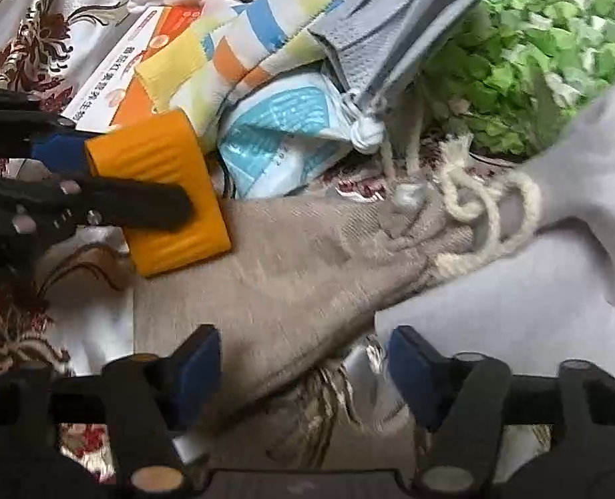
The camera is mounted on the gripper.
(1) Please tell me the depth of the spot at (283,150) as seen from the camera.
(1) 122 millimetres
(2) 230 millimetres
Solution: (2)
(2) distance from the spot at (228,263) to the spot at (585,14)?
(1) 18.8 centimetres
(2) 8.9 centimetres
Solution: (1)
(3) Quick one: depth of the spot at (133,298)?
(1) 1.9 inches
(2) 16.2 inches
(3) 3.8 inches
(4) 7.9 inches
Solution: (4)
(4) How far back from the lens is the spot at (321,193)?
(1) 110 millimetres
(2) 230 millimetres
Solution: (2)
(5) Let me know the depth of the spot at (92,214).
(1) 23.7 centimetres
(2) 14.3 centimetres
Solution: (2)
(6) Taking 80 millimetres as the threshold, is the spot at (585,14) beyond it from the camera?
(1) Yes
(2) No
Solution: (1)
